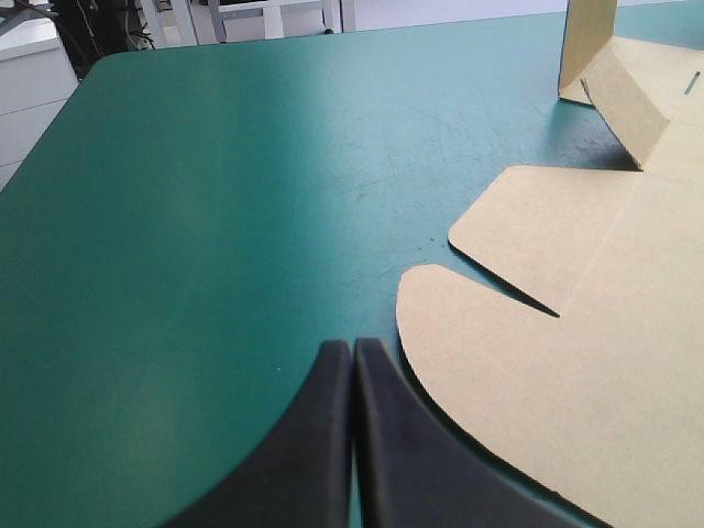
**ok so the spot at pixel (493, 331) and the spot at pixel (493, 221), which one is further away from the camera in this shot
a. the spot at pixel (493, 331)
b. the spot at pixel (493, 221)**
b

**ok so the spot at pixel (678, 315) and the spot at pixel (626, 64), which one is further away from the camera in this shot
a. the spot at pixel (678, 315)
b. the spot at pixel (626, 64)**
b

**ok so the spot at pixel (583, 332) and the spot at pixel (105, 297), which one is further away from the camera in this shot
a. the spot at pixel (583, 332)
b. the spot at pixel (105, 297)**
b

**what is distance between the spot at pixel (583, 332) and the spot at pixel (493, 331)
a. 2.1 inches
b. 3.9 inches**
a

